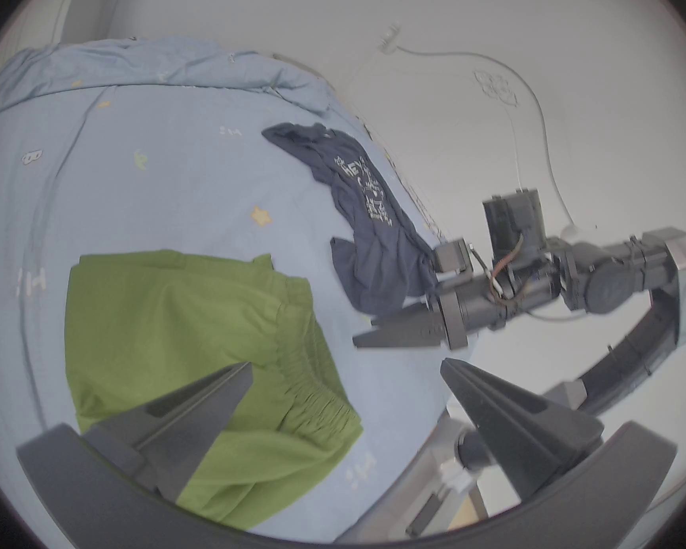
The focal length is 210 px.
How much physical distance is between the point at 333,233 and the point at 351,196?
12.8 cm

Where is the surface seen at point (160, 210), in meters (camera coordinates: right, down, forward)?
(-0.251, -0.086, 0.215)

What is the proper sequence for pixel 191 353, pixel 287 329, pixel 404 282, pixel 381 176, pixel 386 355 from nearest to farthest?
1. pixel 191 353
2. pixel 287 329
3. pixel 386 355
4. pixel 404 282
5. pixel 381 176

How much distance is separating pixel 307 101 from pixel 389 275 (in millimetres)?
662

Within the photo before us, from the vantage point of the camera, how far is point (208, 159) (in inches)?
11.26

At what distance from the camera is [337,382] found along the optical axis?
255 millimetres

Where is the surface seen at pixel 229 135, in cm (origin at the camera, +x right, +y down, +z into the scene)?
(-23.3, -28.2, 33.2)

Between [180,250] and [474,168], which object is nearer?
[180,250]

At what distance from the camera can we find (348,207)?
41.5 cm

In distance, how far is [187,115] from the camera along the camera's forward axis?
0.292m

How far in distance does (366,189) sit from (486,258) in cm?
60.2

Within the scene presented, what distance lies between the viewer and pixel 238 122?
1.186 feet

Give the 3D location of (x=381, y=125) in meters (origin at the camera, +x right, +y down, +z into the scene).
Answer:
(0.189, -0.729, 0.851)

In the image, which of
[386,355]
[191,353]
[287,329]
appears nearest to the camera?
[191,353]

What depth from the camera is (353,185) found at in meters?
0.451

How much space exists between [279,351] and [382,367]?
0.163 m

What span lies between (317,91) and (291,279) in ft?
2.535

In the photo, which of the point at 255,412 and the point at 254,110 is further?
the point at 254,110

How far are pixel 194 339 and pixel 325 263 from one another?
0.215 m

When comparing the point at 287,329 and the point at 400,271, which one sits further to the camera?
the point at 400,271

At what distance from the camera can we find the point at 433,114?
66.4 centimetres

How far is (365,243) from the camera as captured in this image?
38.0 centimetres

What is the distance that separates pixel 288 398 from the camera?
215 mm
